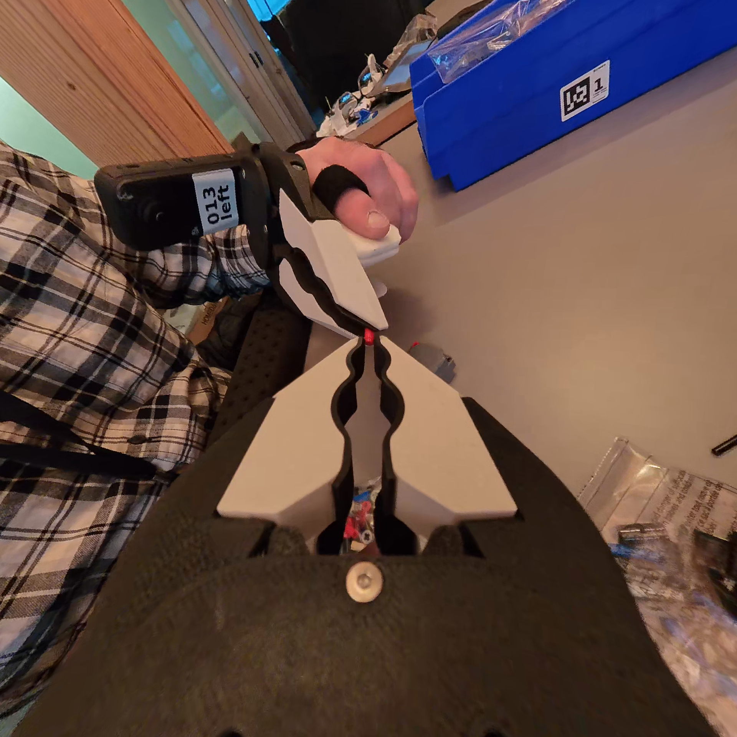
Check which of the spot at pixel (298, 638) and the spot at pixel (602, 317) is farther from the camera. the spot at pixel (602, 317)
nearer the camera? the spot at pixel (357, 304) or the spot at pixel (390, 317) the spot at pixel (357, 304)
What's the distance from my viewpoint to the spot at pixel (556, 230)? about 261 millimetres
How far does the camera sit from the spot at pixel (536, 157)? about 335 millimetres
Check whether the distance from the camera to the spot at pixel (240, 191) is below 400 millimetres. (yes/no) yes
